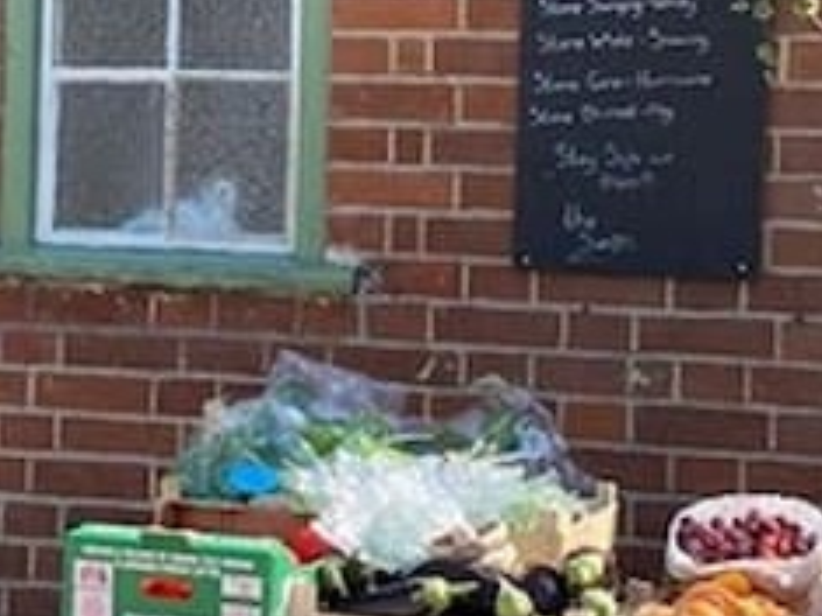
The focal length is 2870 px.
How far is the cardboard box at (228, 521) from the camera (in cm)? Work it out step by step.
Opposite edges: (158, 496), (316, 539)
Actual span ≈ 32.0 cm
Span in the image = sqrt((316 - 158)^2 + (539 - 496)^2) = 164 px
Depth = focal length * actual span / span in the image = 2870 * 32.0 / 164 = 560.0 cm
